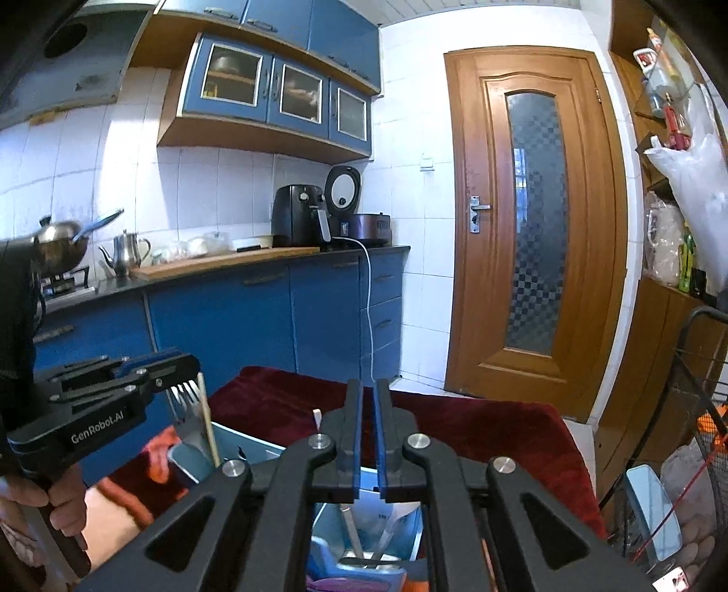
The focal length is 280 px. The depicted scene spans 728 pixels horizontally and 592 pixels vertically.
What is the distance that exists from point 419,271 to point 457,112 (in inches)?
34.77

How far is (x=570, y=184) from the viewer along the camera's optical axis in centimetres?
88.1

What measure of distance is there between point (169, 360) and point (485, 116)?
147.8 cm

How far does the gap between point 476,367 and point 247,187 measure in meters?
1.461

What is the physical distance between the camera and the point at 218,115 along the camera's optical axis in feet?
2.253

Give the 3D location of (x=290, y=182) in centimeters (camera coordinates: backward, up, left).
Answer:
(-135.6, 72.3, 40.6)

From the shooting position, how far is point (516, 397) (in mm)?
1253

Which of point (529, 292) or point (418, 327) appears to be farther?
point (418, 327)

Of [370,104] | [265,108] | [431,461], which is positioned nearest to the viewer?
[431,461]

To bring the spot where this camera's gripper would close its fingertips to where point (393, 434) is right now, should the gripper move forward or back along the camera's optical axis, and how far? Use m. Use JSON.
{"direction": "back", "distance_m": 0.045}

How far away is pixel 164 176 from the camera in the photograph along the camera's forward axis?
82.3cm

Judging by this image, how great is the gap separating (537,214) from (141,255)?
163.5 centimetres

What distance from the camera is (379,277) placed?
1312mm

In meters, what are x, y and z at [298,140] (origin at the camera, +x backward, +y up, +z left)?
(-1.080, 0.808, 0.305)

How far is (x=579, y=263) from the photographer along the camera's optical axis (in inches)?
37.51

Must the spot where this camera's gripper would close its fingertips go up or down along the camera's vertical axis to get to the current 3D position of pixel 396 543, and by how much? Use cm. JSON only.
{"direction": "down", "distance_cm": 14.7}

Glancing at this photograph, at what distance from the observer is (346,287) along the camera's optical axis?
1.124m

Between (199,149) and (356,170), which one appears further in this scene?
(356,170)

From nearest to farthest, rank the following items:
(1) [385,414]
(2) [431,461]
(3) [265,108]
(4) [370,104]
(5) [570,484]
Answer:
(2) [431,461], (1) [385,414], (5) [570,484], (3) [265,108], (4) [370,104]

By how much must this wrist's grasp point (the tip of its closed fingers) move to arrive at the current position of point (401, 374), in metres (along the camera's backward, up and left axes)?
(-1.553, -0.322, -0.227)

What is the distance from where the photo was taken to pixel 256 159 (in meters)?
1.159

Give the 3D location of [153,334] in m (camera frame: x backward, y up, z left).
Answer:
(-0.540, -0.044, 0.520)

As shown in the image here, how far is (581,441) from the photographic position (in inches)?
36.77

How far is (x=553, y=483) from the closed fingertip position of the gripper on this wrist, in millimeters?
280

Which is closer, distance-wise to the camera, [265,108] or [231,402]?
[231,402]

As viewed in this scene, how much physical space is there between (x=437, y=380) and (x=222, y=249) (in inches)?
51.07

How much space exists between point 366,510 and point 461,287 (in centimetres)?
126.9
